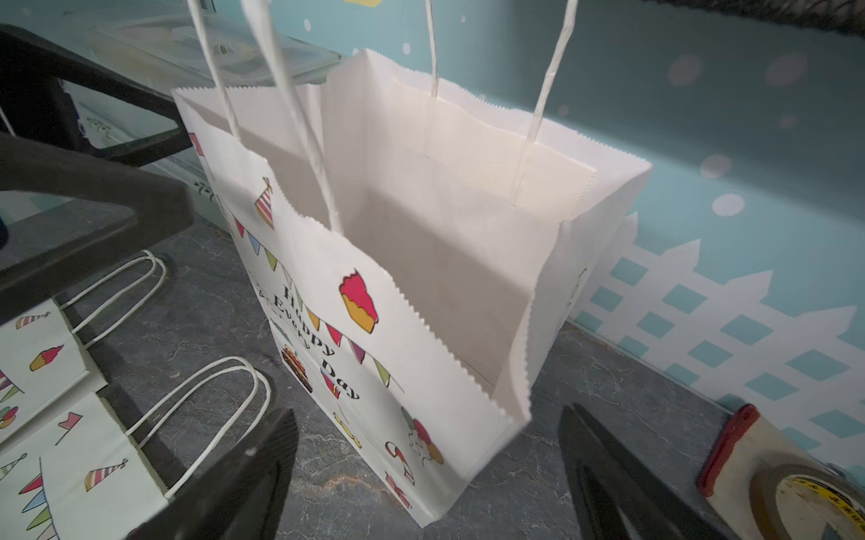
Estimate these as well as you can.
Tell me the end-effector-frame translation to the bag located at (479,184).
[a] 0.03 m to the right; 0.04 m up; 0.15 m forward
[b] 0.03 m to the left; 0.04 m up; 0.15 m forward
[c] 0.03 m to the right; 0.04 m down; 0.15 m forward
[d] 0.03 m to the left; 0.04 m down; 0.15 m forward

[a]

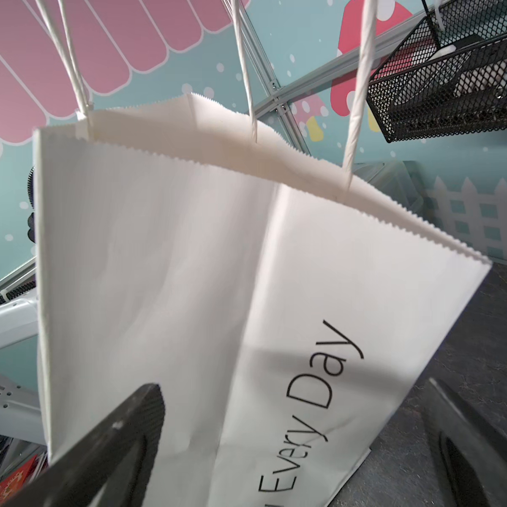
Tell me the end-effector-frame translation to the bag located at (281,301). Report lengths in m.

0.00 m to the left; 0.02 m up; 0.03 m forward.

